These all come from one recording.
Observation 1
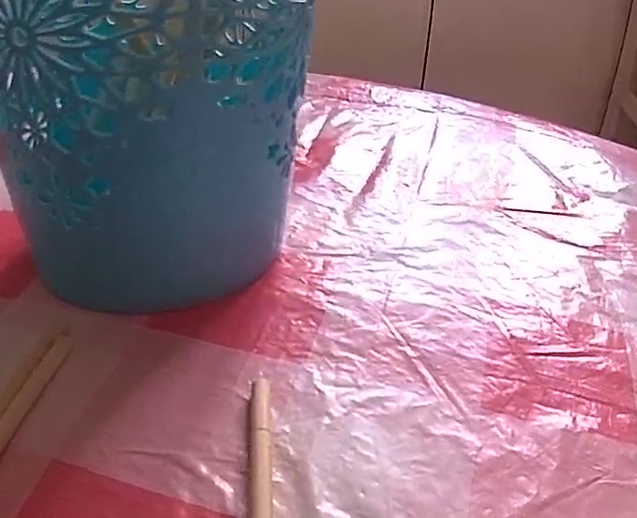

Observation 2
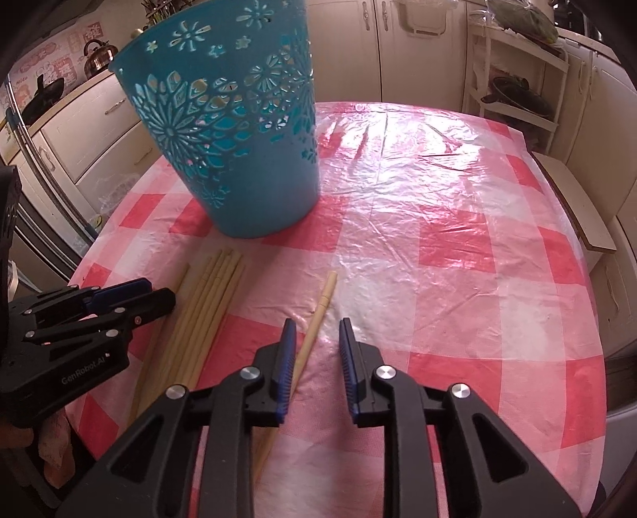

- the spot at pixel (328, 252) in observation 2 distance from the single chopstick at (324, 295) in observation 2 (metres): 0.031
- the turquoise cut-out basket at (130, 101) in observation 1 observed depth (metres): 0.140
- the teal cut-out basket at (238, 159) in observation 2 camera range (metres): 0.118
